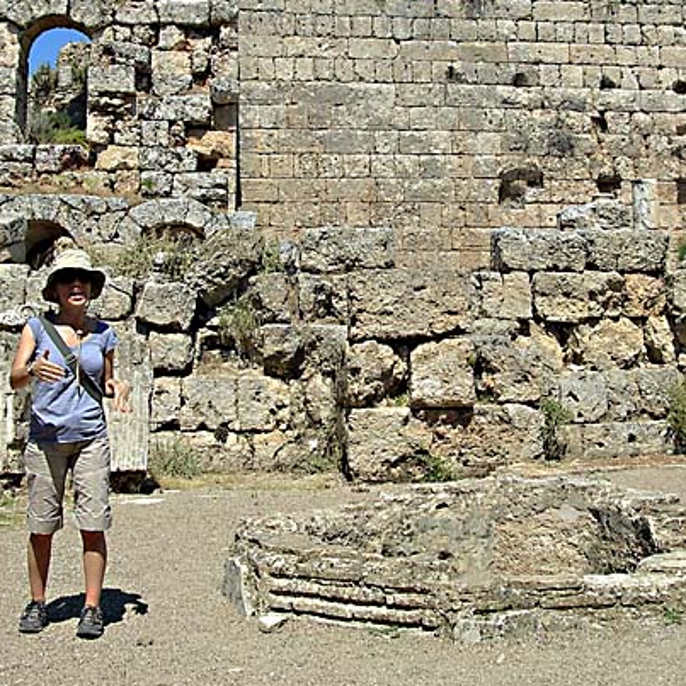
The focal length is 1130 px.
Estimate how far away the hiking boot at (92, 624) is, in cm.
499.0
